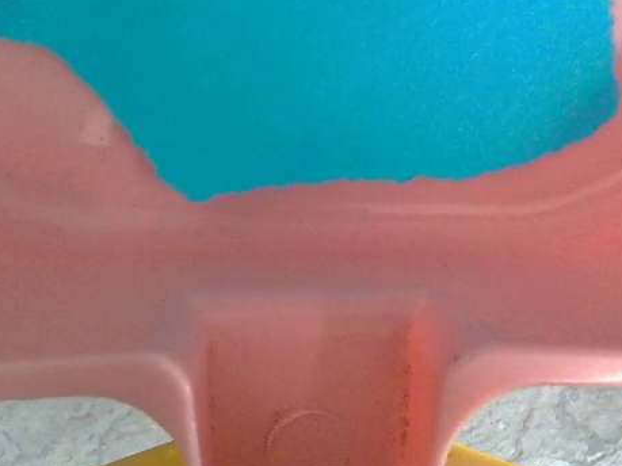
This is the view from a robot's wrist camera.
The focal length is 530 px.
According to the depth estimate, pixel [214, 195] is 3.0 in from the camera.
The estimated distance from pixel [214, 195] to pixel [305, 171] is 0.5 in.
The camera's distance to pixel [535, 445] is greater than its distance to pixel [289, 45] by 2.9 in.
